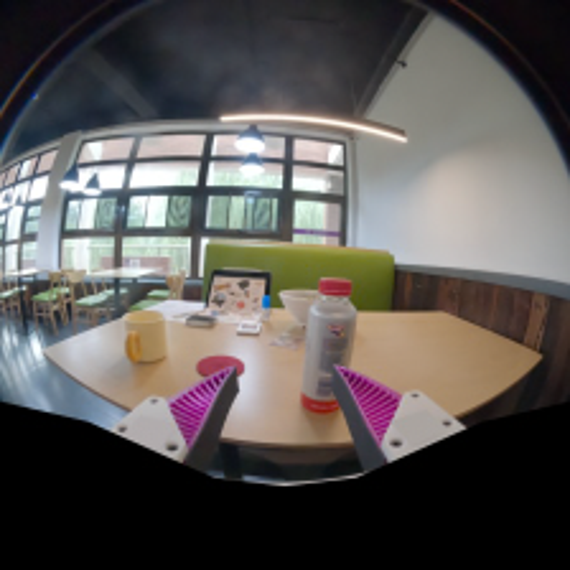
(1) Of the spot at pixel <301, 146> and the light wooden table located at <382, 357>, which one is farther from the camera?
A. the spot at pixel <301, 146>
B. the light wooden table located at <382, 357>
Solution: A
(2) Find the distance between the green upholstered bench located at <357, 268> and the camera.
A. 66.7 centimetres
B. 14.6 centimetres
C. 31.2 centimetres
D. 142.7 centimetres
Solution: D
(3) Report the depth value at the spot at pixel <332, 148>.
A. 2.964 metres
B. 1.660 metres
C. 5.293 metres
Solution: A
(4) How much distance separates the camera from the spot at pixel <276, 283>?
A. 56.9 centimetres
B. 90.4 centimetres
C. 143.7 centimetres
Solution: C
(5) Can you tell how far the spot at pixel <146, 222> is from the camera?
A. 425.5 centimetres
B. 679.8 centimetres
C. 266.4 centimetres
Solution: C
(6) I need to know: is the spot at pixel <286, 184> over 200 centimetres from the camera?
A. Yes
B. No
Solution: A
